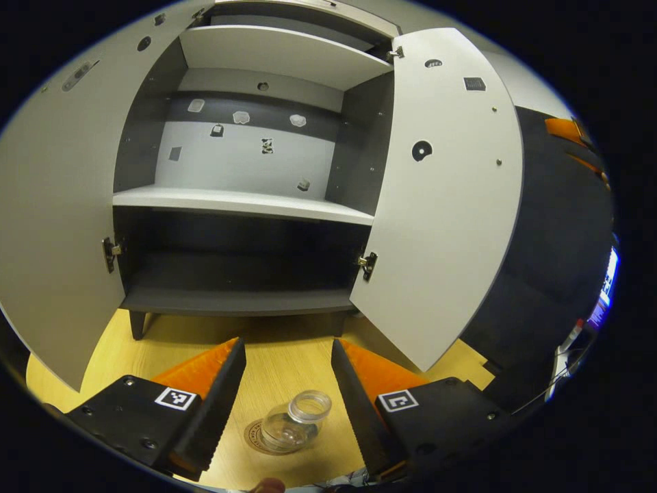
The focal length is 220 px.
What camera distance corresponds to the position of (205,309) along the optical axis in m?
0.29

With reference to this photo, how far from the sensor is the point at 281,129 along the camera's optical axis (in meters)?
0.50

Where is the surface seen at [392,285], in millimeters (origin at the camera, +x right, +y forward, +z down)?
(105, 338, 69)

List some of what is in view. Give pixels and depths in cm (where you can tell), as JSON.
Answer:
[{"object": "bench", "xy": [169, 335], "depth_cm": 32.3}, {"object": "coaster", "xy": [258, 438]}]

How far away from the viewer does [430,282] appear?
0.28 m

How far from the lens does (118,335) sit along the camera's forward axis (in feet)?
0.83

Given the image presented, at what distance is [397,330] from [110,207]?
1.570ft

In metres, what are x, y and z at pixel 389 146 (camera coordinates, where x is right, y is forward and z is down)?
(0.125, 0.374, -0.216)

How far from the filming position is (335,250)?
1.717 feet

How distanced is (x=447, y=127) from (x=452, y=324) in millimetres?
306

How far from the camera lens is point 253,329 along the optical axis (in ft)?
1.40

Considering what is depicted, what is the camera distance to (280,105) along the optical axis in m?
0.47

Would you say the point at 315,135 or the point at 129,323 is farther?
the point at 315,135

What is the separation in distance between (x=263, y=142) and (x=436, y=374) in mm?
778

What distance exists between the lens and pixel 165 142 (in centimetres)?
37.4

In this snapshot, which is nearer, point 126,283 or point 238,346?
point 238,346

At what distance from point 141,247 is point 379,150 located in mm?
563

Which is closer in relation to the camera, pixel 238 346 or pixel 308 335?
pixel 238 346
